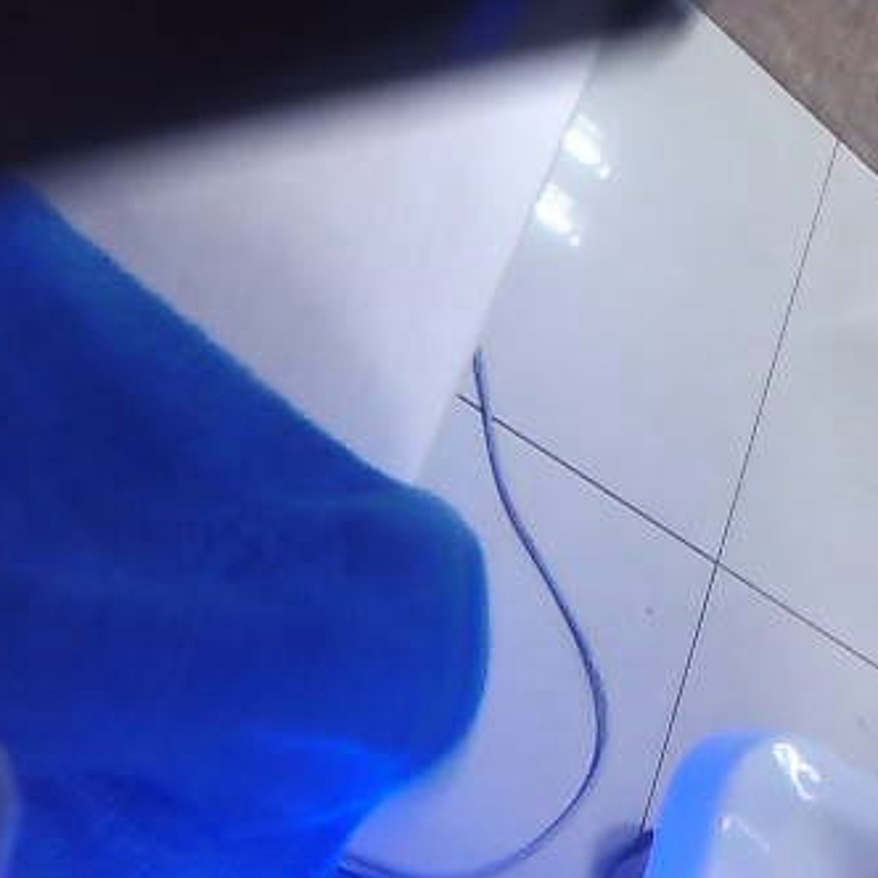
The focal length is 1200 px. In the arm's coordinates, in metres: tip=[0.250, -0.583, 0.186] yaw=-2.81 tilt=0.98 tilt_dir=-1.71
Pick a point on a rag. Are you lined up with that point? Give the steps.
Rag: pixel (33, 530)
Going straight down, the gripper lands at: (69, 710)
Error right in the image ≈ -0.010 m
Error up in the image ≈ 0.027 m
Image right, in the arm's axes = (cos(yaw), sin(yaw)) = (cos(-2.81), sin(-2.81)) = (-0.946, -0.326)
Image up, in the arm's axes = (-sin(yaw), cos(yaw)) = (0.326, -0.946)
Move = error right × image right + error up × image up = -0.010 × (-0.946, -0.326) + 0.027 × (0.326, -0.946) = (0.018, -0.022) m
New position = tip + move = (0.250, -0.583) + (0.018, -0.022) = (0.268, -0.605) m
Distance to move = √(0.018² + (-0.022)²) = 0.028 m
Lined up (within 0.02 m)? 0.028 ≥ 0.02, so no
